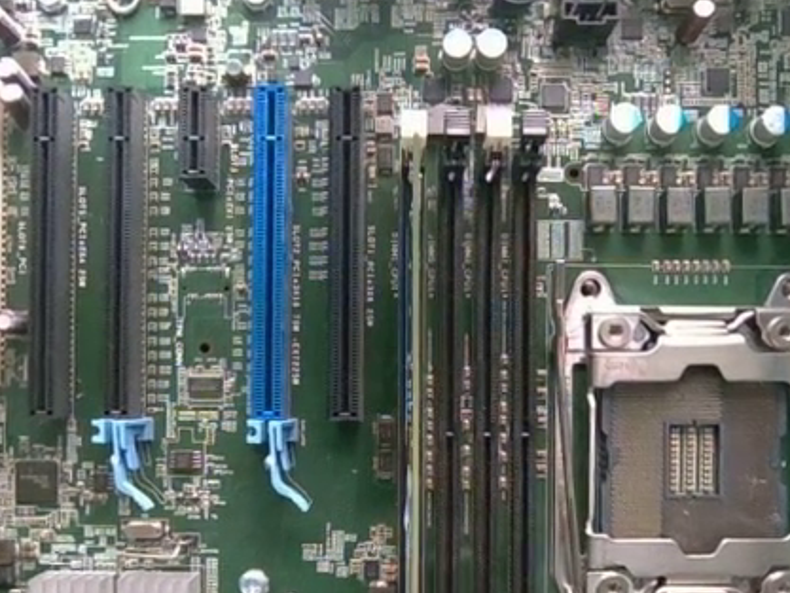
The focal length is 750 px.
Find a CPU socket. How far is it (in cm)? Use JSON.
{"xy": [694, 431], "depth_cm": 20.8}
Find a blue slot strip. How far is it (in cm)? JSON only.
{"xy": [269, 421], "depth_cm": 19.9}
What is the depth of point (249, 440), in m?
0.20
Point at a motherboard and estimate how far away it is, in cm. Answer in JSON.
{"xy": [504, 307], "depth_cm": 21.0}
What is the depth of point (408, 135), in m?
0.19
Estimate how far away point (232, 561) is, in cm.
21.1
